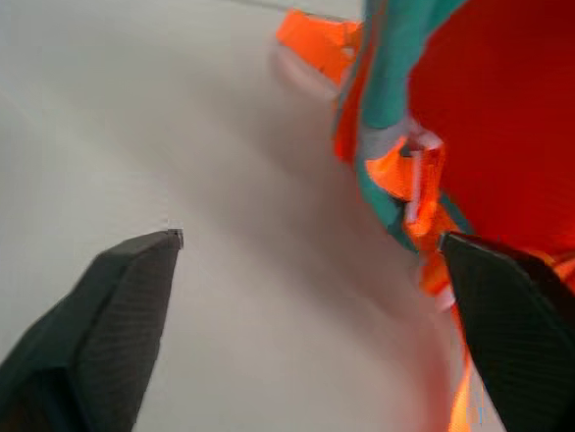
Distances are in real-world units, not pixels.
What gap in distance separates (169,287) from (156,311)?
1.2 cm

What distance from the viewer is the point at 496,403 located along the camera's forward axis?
0.243 feet

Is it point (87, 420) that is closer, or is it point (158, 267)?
point (87, 420)

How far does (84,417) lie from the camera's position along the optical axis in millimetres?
58

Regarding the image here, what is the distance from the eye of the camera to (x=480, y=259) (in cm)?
8.2

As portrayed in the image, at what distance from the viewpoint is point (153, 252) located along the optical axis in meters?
0.082

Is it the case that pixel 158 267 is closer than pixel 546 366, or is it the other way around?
pixel 546 366

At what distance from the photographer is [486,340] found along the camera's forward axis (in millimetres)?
78

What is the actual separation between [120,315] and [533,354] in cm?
7.0

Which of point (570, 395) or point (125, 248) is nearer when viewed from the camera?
point (570, 395)

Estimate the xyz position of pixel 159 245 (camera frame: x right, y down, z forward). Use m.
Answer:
(-0.029, 0.007, 0.087)

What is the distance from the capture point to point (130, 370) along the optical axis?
0.070 m

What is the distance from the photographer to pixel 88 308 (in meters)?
0.061

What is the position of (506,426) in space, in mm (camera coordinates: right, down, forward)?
(41, 39, 71)

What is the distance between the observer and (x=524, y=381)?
0.218 ft

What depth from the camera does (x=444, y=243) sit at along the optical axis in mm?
101

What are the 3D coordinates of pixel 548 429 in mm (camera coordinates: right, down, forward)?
(42, 34, 61)

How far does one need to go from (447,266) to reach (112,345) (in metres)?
0.079
